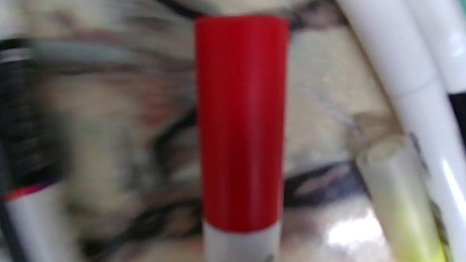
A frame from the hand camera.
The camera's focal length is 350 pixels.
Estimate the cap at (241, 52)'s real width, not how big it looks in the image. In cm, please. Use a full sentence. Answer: Side to side, the width of the cap at (241, 52) is about 1.5 cm.
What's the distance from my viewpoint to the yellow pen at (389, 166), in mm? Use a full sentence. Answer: The camera is separated from the yellow pen at (389, 166) by 83 mm.
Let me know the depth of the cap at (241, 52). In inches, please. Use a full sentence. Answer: The cap at (241, 52) is at a depth of 2.0 in.
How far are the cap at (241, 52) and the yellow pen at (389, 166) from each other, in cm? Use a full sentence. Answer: From the cap at (241, 52) to the yellow pen at (389, 166) it is 5.2 cm.
